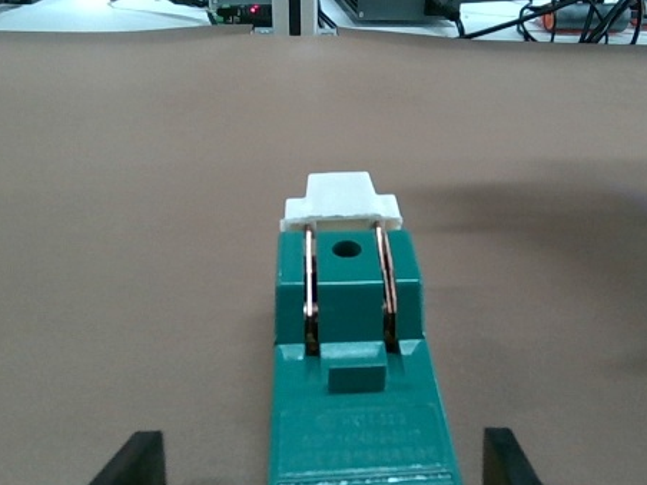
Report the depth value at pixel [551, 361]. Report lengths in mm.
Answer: 189 millimetres
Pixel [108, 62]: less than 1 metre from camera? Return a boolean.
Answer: True
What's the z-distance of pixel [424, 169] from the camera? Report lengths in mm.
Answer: 307 millimetres
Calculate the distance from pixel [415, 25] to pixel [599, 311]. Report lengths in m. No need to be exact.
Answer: 0.47 metres
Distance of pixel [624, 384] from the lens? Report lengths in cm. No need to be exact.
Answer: 18 centimetres
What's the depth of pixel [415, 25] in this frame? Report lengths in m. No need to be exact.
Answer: 0.59 metres
